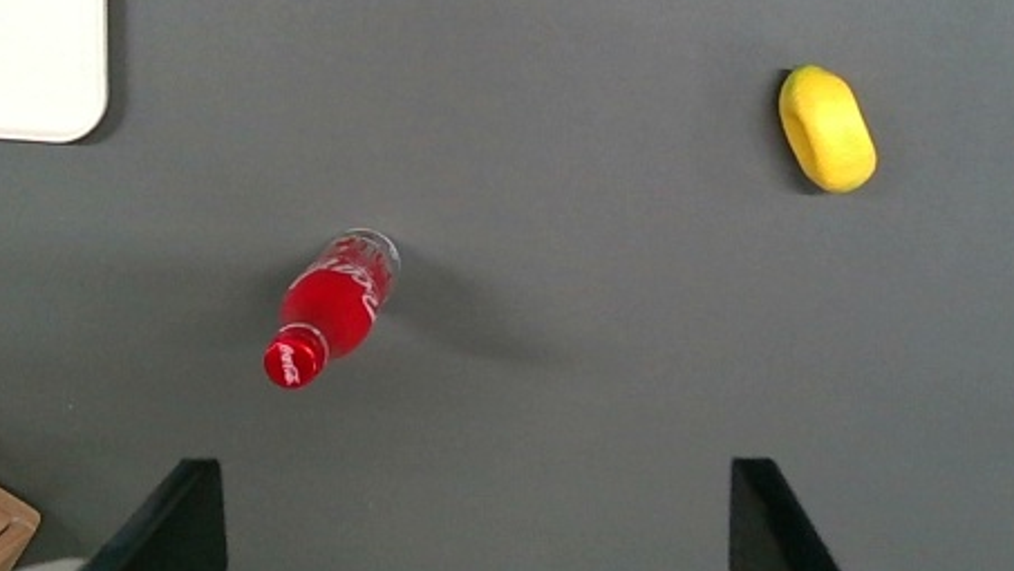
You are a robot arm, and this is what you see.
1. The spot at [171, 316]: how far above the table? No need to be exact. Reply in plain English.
Relative to the table, the height of the spot at [171, 316] is 0 mm.
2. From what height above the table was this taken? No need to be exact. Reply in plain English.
The lens's height over the table is 590 mm.
